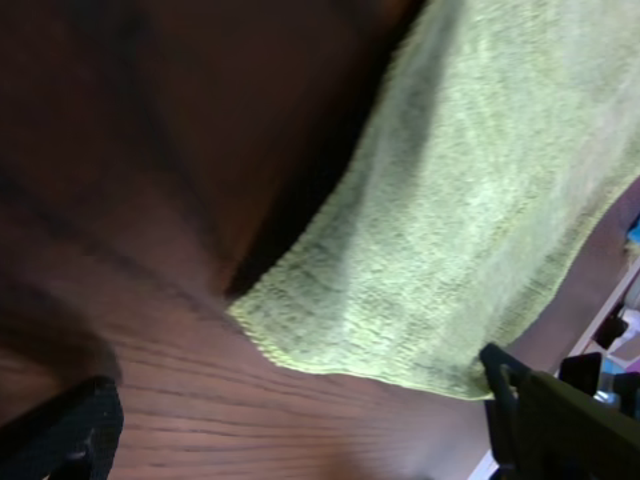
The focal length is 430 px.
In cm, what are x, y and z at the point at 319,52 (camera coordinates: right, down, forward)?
(0.0, -4.0, 9.3)

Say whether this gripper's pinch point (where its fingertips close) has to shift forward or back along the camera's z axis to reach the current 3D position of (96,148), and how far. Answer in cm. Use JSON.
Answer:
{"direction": "back", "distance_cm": 2.4}

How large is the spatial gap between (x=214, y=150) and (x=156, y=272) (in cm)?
2.9

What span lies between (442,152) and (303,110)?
0.212 ft

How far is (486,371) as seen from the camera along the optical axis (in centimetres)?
31.3

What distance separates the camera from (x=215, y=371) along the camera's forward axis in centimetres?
12.4

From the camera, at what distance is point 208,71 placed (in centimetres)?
7.8

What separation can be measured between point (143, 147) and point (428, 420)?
0.34 metres

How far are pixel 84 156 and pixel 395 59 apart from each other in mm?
74

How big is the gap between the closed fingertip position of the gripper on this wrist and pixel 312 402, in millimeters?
93

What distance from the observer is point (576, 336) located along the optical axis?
942 millimetres

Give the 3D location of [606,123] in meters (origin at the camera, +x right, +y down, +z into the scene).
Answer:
(0.171, -0.070, 0.260)

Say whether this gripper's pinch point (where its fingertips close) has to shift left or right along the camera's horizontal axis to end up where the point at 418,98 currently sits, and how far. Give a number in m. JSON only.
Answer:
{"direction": "right", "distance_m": 0.030}

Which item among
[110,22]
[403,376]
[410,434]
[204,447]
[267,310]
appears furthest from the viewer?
[410,434]

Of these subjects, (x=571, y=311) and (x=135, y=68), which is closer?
(x=135, y=68)

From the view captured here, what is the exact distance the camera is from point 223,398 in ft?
0.44

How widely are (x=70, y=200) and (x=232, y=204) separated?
34mm

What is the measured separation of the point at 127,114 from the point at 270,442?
0.14m

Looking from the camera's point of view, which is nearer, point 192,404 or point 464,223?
point 192,404

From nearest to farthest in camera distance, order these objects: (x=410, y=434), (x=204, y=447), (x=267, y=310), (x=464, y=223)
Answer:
1. (x=267, y=310)
2. (x=204, y=447)
3. (x=464, y=223)
4. (x=410, y=434)

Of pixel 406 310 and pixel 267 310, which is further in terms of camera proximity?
pixel 406 310

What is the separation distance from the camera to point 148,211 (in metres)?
0.08

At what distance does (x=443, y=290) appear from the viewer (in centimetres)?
20.8

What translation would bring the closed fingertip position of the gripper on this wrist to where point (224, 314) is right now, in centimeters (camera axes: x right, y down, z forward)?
(-2.2, -1.4, 1.9)

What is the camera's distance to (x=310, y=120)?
0.332ft

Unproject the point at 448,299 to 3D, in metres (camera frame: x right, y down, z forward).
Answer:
(0.063, 0.029, 0.214)

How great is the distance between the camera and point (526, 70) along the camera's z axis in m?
0.16
